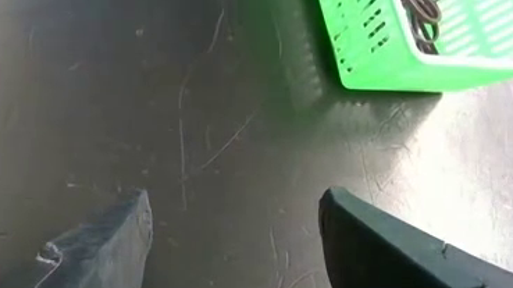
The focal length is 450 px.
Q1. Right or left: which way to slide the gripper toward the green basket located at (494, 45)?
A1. right

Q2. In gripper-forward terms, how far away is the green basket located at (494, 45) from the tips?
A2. 166 mm

